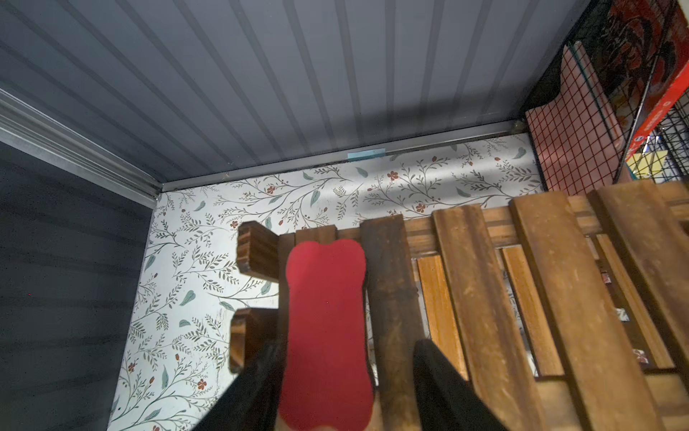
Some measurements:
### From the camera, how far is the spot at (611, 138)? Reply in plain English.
The spot at (611, 138) appears at a camera distance of 27 centimetres.

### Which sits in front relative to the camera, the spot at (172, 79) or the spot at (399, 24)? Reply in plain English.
Looking at the spot at (172, 79) and the spot at (399, 24), what sits nearer the lens is the spot at (399, 24).

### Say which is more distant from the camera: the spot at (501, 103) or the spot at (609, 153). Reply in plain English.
Comparing the spot at (501, 103) with the spot at (609, 153), the object at greater depth is the spot at (501, 103).

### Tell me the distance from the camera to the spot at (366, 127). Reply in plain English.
The depth at the spot at (366, 127) is 45 centimetres.

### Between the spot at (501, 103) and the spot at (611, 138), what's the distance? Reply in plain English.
Going straight from the spot at (501, 103) to the spot at (611, 138) covers 18 centimetres.

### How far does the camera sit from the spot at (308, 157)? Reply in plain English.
The distance from the camera to the spot at (308, 157) comes out to 49 centimetres.

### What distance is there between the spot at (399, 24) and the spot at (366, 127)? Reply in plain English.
A straight line from the spot at (399, 24) to the spot at (366, 127) would be 17 centimetres long.

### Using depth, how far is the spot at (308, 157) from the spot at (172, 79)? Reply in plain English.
The estimated distance from the spot at (172, 79) to the spot at (308, 157) is 24 centimetres.

